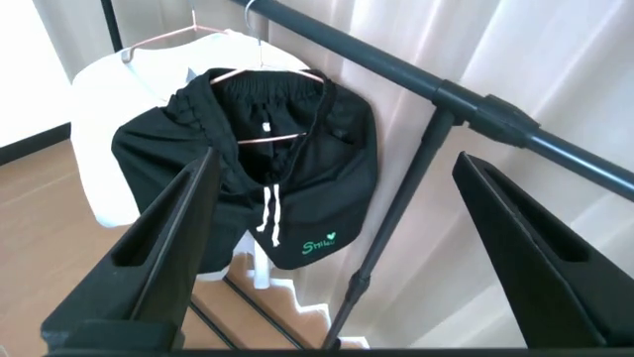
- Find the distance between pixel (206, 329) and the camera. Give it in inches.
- About 46.6 inches.
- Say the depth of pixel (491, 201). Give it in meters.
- About 0.126 meters.
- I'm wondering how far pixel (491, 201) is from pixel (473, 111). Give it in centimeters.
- About 18.4 centimeters.
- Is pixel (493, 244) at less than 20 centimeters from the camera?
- Yes.
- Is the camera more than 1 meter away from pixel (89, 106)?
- No.
